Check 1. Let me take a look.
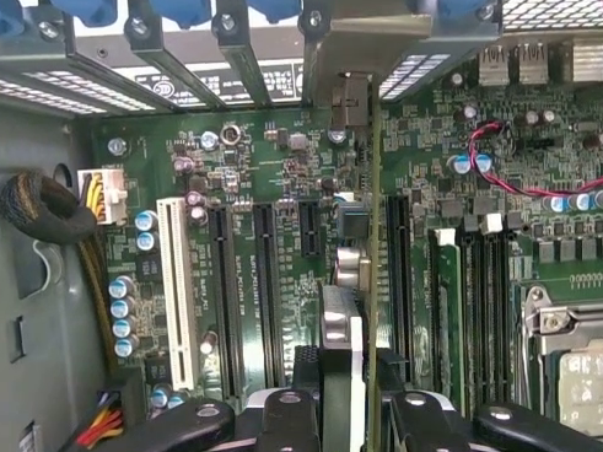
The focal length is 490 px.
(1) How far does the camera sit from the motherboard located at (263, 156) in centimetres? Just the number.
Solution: 22
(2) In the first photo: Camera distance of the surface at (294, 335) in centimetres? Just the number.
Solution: 23
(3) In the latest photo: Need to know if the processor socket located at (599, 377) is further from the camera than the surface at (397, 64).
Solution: yes
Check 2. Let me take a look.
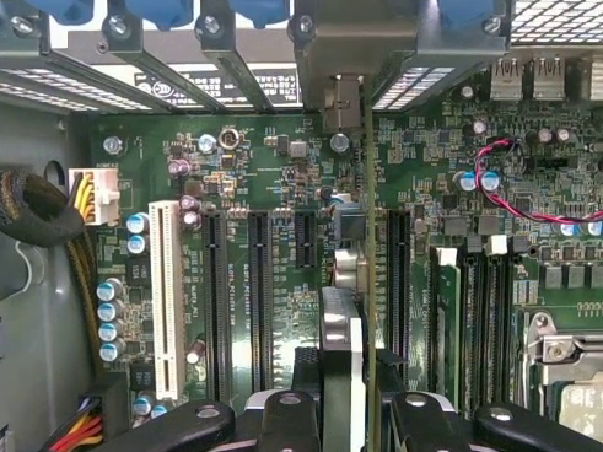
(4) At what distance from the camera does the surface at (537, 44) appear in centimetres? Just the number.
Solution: 17
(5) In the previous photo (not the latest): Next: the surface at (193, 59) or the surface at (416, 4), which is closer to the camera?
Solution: surface at (416, 4)
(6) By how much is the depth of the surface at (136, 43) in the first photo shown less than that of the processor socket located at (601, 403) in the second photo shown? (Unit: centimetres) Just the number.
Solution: 10
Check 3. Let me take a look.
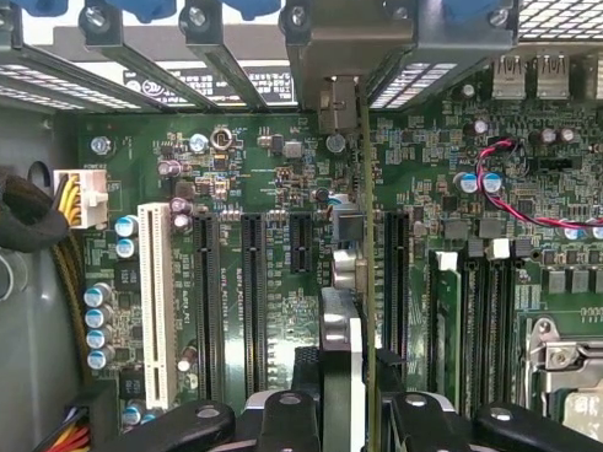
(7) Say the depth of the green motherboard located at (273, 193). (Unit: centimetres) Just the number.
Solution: 21
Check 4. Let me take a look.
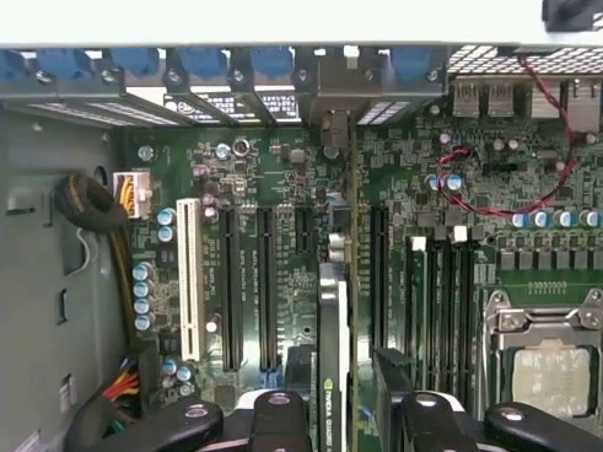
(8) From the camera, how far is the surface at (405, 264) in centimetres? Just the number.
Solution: 26
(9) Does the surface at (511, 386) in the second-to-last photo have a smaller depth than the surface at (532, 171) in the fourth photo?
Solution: yes
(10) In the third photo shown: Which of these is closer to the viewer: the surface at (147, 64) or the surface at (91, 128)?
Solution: surface at (147, 64)
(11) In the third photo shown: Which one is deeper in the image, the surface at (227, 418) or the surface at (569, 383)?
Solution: surface at (569, 383)
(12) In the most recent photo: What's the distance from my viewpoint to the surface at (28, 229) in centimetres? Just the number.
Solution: 19
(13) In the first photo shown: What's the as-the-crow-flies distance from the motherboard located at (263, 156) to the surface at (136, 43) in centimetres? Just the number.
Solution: 11
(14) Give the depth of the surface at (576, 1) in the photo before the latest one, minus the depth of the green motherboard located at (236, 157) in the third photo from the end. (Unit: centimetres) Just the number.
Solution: -9
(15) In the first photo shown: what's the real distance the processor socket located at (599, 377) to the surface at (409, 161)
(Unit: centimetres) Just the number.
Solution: 14
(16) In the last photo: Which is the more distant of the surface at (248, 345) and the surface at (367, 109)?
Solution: surface at (248, 345)
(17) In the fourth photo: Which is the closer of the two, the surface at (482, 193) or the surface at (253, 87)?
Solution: surface at (253, 87)
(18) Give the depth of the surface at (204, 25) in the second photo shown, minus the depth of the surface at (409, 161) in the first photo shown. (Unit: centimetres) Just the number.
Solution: -12
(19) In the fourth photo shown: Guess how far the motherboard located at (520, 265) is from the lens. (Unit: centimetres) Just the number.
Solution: 26
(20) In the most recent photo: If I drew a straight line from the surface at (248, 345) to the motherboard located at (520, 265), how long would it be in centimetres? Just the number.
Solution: 16
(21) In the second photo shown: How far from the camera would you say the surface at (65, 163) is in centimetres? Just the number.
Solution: 21
